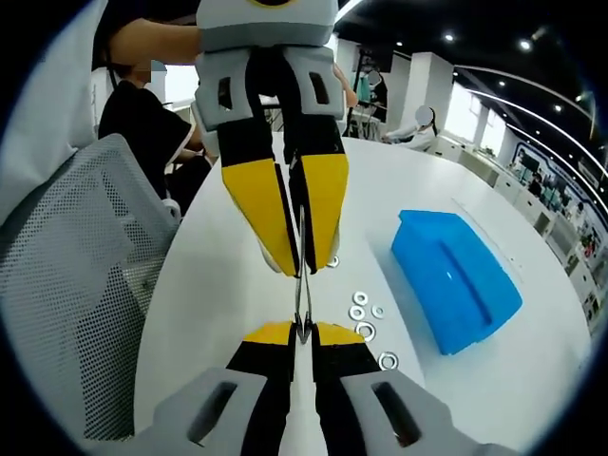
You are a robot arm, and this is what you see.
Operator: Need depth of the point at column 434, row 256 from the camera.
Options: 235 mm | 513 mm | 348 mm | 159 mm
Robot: 159 mm
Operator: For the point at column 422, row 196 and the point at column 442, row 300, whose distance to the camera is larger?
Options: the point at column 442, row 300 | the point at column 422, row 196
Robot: the point at column 422, row 196
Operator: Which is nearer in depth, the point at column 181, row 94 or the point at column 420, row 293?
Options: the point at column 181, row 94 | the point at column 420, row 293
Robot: the point at column 420, row 293
